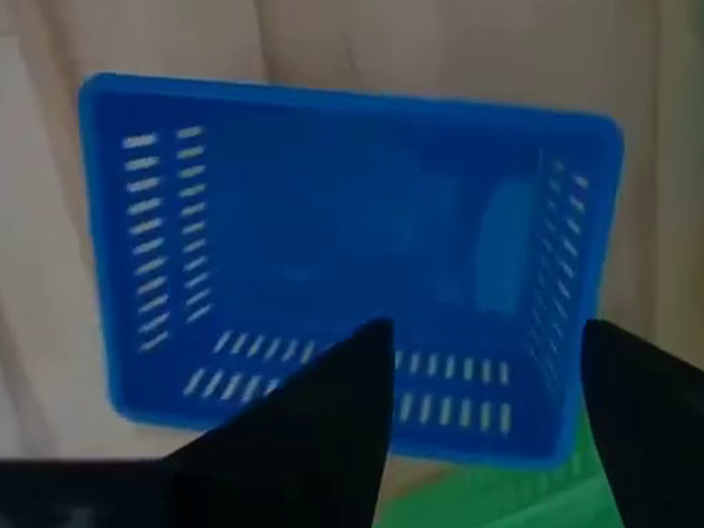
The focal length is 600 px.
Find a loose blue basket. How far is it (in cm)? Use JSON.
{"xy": [339, 243], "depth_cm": 22.6}
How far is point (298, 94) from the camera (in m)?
0.152
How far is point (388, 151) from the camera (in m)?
0.214
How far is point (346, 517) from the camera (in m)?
0.072
